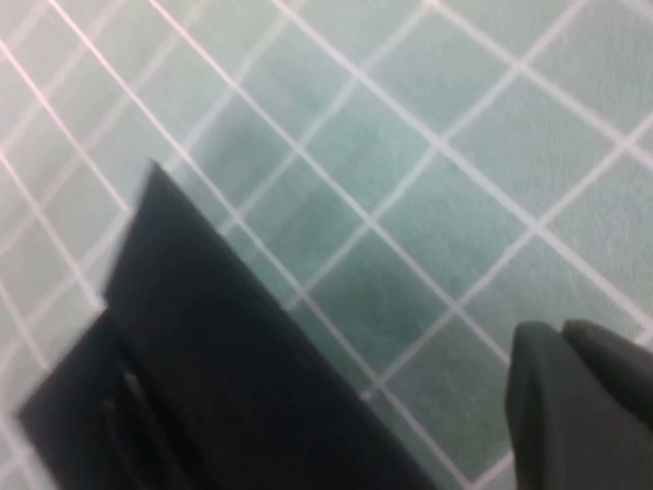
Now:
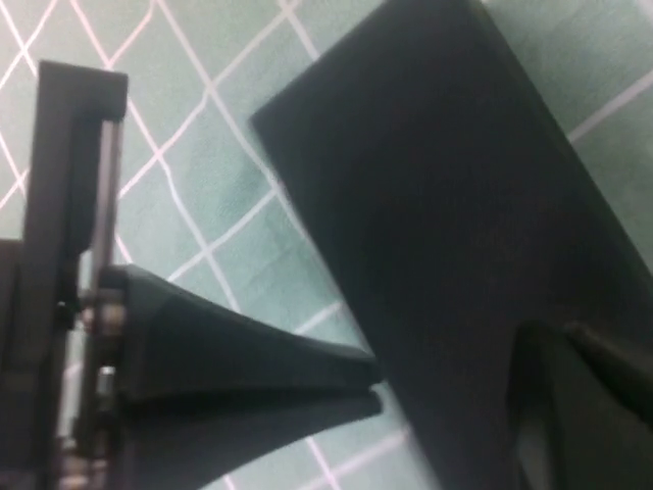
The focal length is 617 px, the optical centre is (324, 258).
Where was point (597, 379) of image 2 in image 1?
on the gripper
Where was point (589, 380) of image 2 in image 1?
on the gripper
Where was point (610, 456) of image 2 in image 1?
on the gripper
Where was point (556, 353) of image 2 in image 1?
on the gripper
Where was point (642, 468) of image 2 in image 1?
on the gripper
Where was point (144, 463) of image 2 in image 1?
out of view
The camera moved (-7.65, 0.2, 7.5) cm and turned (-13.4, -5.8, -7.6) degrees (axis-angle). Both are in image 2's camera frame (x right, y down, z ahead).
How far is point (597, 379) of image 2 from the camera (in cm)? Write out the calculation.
Match in image 1: it moves with the camera, so can't triangulate
Depth by eye ≈ 9.3 cm
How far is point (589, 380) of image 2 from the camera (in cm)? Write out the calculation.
Match in image 1: it moves with the camera, so can't triangulate
Depth by eye ≈ 9.2 cm
